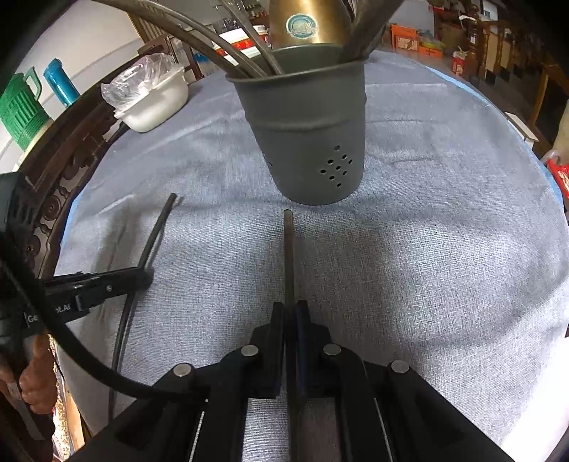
- Tell me the distance between the camera and pixel (290, 85).
- approximately 7.5 cm
- How far is pixel (429, 311) from me, looking through this camera?
- approximately 10.7 cm
- Camera distance of pixel (346, 310)?
- approximately 12.1 cm
